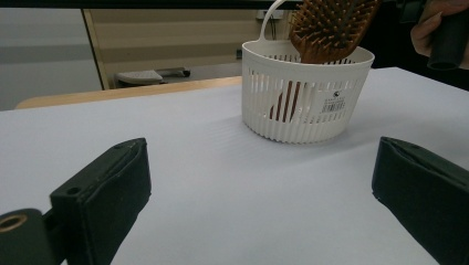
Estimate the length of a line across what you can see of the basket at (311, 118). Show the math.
True span ≈ 15.4 cm
Edges: (242, 50), (351, 115)
Span in pixels = √((351 - 242)² + (115 - 50)²) = 127 px
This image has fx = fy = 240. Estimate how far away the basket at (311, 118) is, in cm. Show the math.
Distance from the camera = focal length · true span / span in pixels = 240 · 15.4 / 127 = 29.1 cm
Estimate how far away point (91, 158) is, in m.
0.256
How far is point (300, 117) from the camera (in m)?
0.269
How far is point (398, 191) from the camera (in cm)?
7.6
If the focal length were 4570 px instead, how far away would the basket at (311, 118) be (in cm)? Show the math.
Distance from the camera = focal length · true span / span in pixels = 4570 · 15.4 / 127 = 554.2 cm
